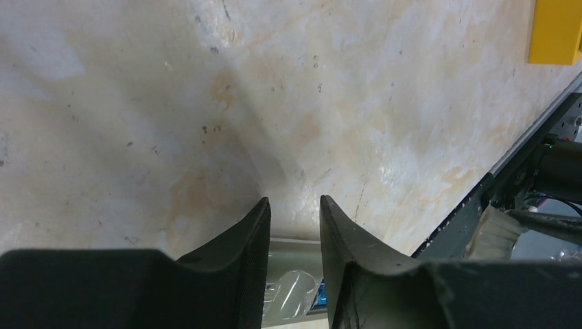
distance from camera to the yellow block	239 millimetres
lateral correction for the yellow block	Right
